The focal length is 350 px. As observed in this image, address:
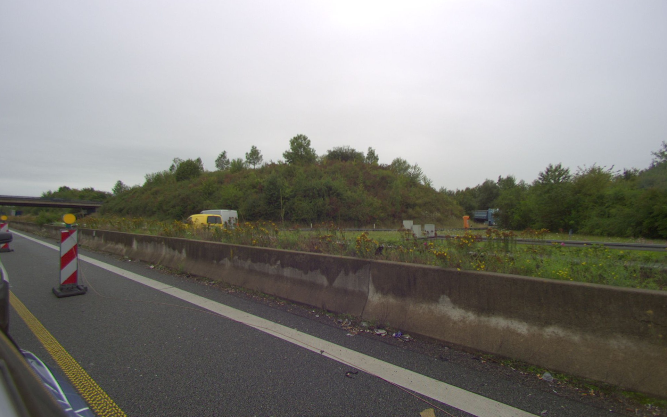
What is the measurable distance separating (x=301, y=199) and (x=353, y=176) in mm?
14897

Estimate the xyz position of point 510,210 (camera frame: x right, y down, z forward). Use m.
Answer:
(23.93, 0.37, 45.43)

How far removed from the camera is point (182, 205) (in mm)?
69887

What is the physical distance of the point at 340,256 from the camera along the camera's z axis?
616 centimetres

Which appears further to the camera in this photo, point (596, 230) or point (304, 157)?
point (304, 157)

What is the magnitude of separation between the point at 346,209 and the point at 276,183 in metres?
14.6

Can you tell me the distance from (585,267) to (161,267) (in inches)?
367

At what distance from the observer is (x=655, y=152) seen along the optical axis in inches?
1169

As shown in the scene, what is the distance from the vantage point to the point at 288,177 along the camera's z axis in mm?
67773

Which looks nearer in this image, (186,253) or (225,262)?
(225,262)

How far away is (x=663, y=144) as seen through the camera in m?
29.0

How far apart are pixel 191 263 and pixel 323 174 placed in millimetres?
61182

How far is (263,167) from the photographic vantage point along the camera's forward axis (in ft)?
259

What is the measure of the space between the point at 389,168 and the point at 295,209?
28.5 metres

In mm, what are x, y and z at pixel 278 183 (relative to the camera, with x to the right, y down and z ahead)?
(-8670, -3999, 60009)

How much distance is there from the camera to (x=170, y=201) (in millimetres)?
75956

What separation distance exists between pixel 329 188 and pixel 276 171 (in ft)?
59.9

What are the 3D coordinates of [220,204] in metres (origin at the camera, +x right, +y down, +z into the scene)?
(-19.58, -0.50, 62.98)

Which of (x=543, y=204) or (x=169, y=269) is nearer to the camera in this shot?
(x=169, y=269)

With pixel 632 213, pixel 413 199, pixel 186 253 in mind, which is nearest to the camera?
pixel 186 253

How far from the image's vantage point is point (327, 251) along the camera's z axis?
20.1 ft

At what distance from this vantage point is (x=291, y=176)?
2666 inches

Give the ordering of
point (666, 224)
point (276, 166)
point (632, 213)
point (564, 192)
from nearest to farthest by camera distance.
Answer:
point (666, 224)
point (632, 213)
point (564, 192)
point (276, 166)
